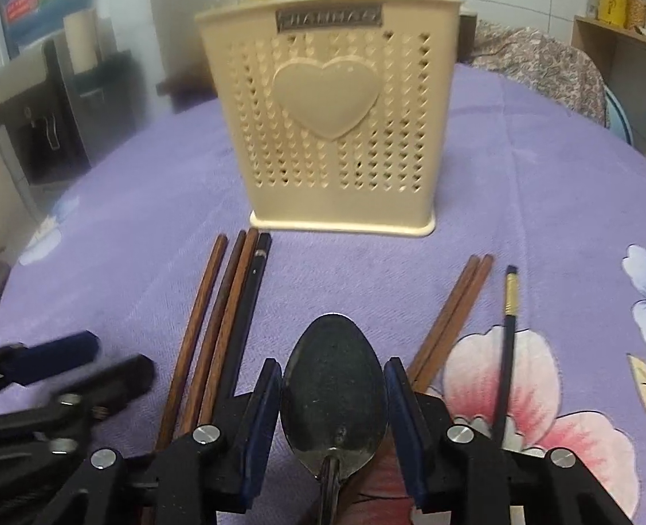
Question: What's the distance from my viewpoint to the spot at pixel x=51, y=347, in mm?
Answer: 135 mm

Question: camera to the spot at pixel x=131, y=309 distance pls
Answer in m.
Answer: 0.206 m

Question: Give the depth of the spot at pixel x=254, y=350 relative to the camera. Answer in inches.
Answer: 7.1 in

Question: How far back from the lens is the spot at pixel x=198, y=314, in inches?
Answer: 7.7 in

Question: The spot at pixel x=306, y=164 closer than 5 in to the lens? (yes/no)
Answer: no

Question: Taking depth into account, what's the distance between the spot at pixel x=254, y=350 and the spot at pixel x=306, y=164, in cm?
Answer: 11.5 cm

